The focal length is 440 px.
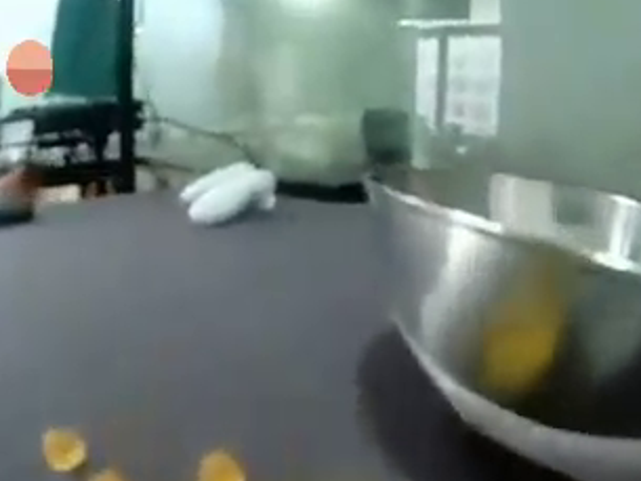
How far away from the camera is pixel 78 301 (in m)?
0.257

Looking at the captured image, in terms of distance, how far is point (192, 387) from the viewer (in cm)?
17.9

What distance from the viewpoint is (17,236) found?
1.392ft

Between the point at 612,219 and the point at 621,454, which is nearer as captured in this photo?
the point at 621,454

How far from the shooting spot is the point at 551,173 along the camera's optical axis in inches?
19.28

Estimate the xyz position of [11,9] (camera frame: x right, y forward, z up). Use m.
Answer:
(-2.472, 2.665, 2.081)

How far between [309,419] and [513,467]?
8.3cm

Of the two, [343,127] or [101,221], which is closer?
[101,221]

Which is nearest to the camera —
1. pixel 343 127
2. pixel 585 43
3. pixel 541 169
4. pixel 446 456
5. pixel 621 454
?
pixel 621 454

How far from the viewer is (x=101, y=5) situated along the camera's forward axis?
70.8 cm

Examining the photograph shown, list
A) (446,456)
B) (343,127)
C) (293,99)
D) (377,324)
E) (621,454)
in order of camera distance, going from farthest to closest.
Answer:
1. (293,99)
2. (343,127)
3. (377,324)
4. (446,456)
5. (621,454)

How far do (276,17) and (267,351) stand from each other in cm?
86.2

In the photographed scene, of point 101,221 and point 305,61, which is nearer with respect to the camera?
point 101,221

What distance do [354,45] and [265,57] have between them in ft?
0.948

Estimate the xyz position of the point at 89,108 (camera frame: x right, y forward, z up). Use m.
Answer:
(-0.436, 0.745, 0.271)

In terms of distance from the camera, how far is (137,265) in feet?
1.094

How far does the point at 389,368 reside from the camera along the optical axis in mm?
204

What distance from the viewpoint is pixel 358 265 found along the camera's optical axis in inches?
14.22

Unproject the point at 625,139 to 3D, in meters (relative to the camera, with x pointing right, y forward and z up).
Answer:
(0.342, 0.400, 0.123)

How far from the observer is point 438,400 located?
18.0 cm

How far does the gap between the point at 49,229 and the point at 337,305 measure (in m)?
0.380

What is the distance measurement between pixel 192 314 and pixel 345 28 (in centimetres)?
65.2

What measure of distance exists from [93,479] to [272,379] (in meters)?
0.093
